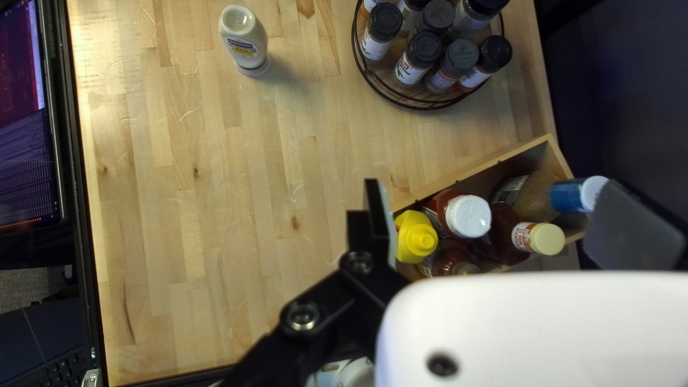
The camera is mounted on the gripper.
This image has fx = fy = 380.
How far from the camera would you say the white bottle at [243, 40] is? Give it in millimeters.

483 millimeters

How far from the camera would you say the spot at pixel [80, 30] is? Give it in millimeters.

585 millimeters

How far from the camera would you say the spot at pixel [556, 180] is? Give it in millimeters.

476 millimeters

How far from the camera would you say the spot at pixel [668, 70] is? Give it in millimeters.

613 millimeters

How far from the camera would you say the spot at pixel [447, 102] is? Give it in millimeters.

601 millimeters

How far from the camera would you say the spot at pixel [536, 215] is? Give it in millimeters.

475 millimeters

